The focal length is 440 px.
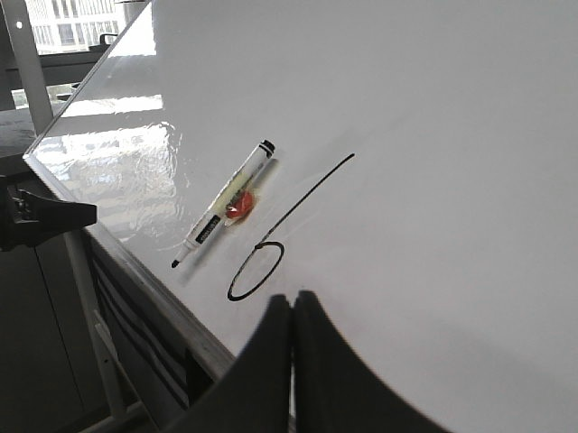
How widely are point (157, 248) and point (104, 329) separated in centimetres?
75.6

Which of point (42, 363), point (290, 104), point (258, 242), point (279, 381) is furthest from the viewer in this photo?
point (42, 363)

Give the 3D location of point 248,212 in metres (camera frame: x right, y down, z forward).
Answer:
(-0.039, 0.005, 0.396)

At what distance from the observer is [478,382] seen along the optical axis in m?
0.23

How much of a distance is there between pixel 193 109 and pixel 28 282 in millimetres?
758

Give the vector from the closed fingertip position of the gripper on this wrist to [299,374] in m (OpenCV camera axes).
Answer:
(0.001, 0.000, -0.032)

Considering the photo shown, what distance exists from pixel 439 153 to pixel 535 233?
86 millimetres

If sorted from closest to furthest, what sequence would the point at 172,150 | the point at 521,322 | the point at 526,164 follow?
the point at 521,322 < the point at 526,164 < the point at 172,150

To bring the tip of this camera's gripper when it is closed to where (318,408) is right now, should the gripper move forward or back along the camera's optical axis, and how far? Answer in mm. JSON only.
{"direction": "back", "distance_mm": 52}

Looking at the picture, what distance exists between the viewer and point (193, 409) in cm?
6.6

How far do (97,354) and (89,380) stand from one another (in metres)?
0.11

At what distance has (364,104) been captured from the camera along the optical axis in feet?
1.24

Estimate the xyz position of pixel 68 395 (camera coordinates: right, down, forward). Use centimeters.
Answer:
(-60.3, 50.6, 119.8)

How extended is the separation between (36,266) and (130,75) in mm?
569

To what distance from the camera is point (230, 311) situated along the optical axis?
34.7cm

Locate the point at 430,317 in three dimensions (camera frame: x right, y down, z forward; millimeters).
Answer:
(80, 64, 258)

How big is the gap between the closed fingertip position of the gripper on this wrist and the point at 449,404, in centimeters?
15.7

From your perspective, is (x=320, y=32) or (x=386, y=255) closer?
(x=386, y=255)

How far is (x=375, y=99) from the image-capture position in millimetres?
373

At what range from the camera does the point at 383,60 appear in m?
0.39

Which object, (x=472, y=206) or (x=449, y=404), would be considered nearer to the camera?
(x=449, y=404)

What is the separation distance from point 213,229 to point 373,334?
196mm

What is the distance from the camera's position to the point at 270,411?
0.06 m

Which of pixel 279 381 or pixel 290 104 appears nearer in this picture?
pixel 279 381

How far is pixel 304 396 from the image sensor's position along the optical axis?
2.78 inches

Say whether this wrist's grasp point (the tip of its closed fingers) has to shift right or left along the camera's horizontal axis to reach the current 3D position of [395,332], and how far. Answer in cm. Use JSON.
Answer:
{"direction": "right", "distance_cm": 6.1}

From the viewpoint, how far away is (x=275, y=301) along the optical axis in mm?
105
